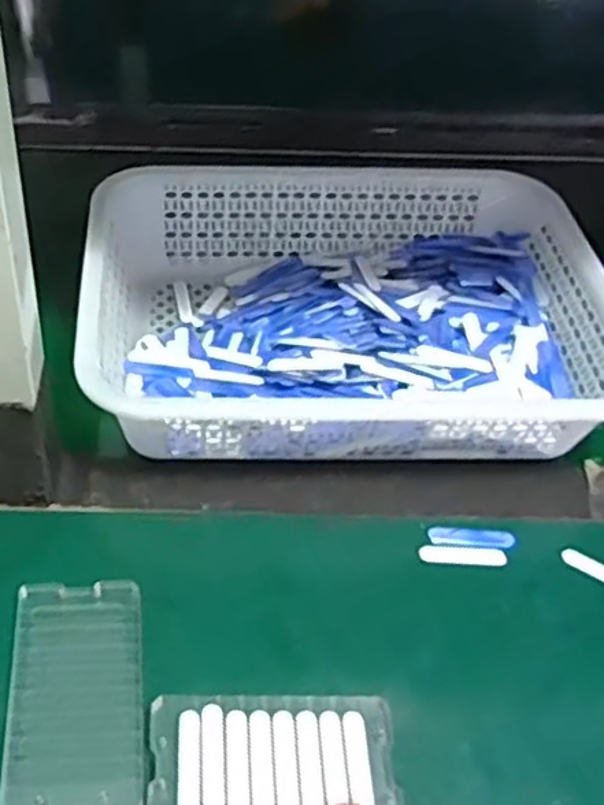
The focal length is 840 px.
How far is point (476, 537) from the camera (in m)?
0.518
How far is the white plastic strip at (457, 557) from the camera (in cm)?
50.9
